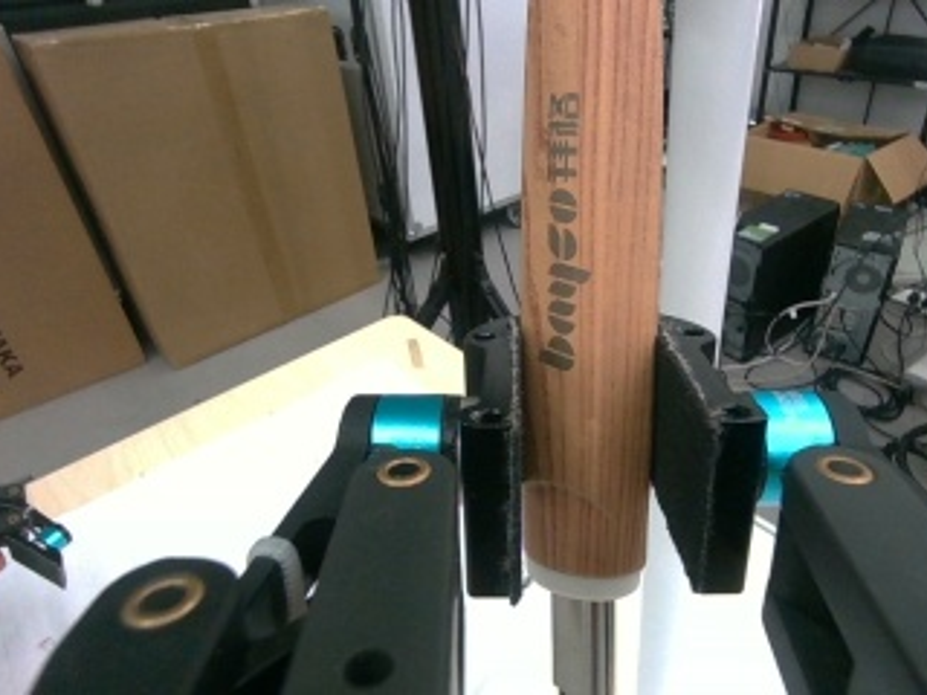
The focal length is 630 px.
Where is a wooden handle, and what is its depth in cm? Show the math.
Position in the image: (592, 149)
Endpoints: (523, 294), (656, 298)
Apparent size = sqrt((656 - 523)^2 + (298 - 294)^2) = 133 px
Real size: about 2.0 cm
Distance = focal length * real size / apparent size = 630 * 2.0 / 133 = 9.5 cm
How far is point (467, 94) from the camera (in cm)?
133.6
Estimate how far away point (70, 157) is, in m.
1.576
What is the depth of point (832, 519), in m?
0.060
